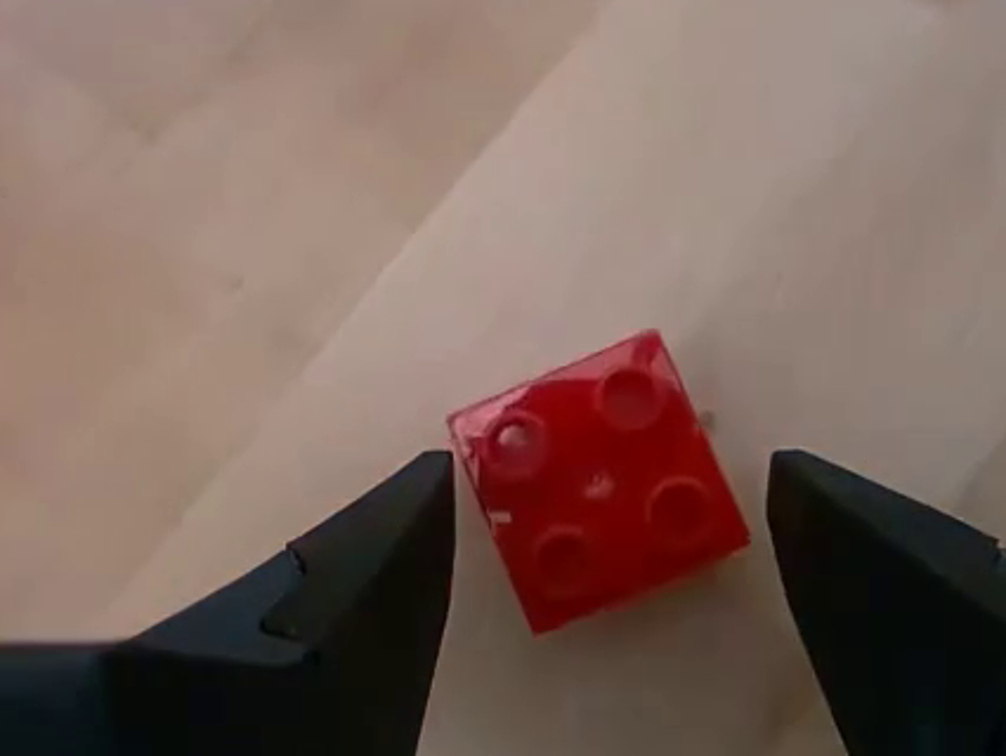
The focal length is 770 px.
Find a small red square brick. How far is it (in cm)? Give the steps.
Position in the image: (598, 480)
Edges: (550, 370), (644, 592)
Apparent span = √((644 - 550)² + (592 - 370)²) = 241 px
Actual span ≈ 3.1 cm
Depth = focal length · actual span / apparent span = 770 · 3.1 / 241 = 9.9 cm
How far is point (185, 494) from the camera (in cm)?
12.2
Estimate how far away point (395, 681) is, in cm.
8.3
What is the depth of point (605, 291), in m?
0.124
